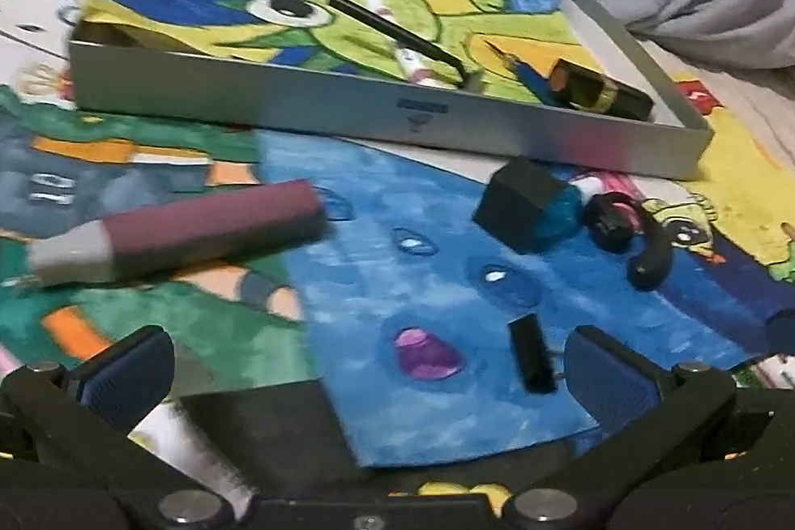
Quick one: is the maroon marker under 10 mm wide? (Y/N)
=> N
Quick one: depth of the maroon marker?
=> 202 mm
